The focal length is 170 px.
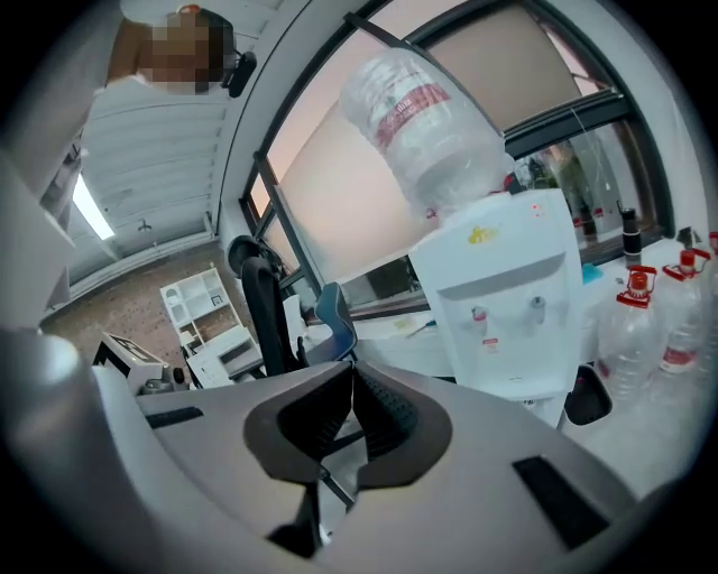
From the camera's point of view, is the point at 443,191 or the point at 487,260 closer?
the point at 487,260

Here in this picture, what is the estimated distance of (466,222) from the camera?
24.6 centimetres

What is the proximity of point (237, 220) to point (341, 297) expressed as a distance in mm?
2308

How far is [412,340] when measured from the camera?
86.6 centimetres

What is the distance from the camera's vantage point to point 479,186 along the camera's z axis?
0.273 m

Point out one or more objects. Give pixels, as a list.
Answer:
- red label [413,105]

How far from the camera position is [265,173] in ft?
5.272

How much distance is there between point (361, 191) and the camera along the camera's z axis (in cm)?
109.7

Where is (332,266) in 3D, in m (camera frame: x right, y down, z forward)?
(-0.232, -0.159, 1.590)

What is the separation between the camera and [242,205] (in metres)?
2.260

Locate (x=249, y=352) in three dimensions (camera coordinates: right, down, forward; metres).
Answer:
(-1.812, 1.178, 2.466)

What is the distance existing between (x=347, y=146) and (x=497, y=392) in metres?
1.492

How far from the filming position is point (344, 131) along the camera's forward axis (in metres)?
0.963

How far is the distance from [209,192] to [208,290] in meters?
1.602

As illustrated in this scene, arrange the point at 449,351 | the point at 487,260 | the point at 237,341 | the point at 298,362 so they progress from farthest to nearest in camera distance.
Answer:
the point at 237,341
the point at 298,362
the point at 449,351
the point at 487,260

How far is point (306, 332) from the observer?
1297 millimetres

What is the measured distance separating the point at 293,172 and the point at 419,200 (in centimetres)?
160.1

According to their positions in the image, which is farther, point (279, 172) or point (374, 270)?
point (279, 172)
